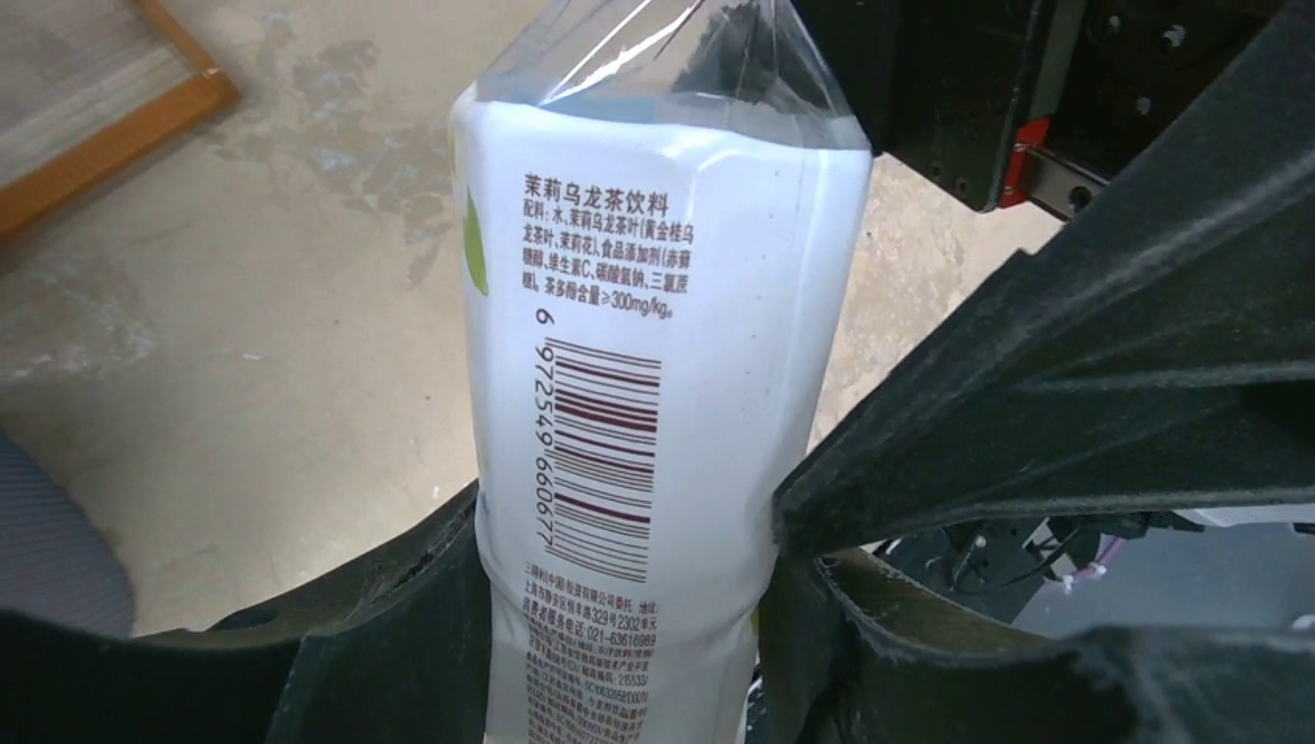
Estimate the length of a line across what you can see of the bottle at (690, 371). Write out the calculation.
Actual size ≈ 4.8 cm
Edge pixels: (470, 371), (824, 371)
Apparent size = 824 - 470 = 354 px
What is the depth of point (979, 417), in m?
0.081
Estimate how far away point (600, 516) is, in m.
0.091
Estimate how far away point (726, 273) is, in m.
0.076
